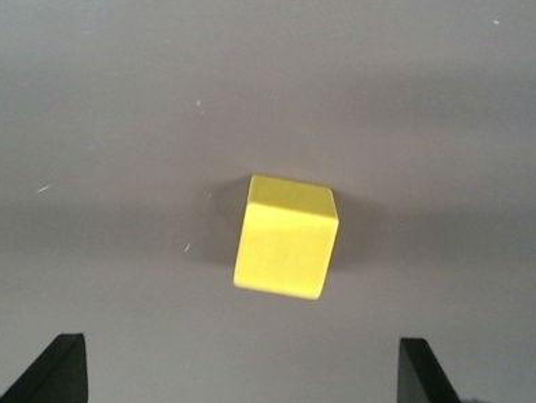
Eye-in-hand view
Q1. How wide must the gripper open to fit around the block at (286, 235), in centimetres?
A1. 4.9

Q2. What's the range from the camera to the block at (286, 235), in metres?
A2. 0.284

